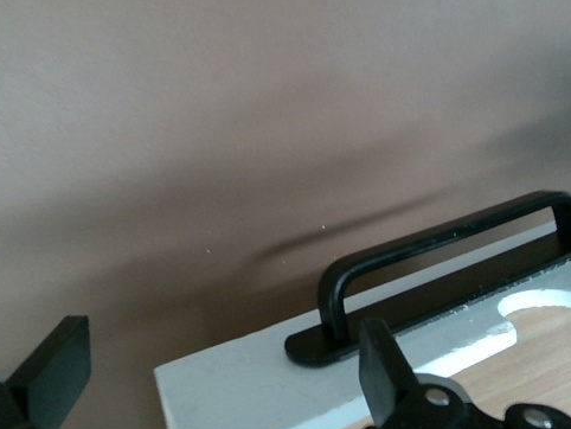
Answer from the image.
Q1. Work out whether, in its camera frame, the gripper shifts up or down to point straight at the black handle at [328, 341]. Return JSON.
A1. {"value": "down"}

Q2. How far ahead of your fingertips is the black handle at [328, 341], counting only the way the gripper faces (inches)? Return JSON.
A2. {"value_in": 1.4}

Q3. How far to the side of the end effector does the black handle at [328, 341] lie (inches)? Return JSON. Count right as positive.
A3. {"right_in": 1.7}

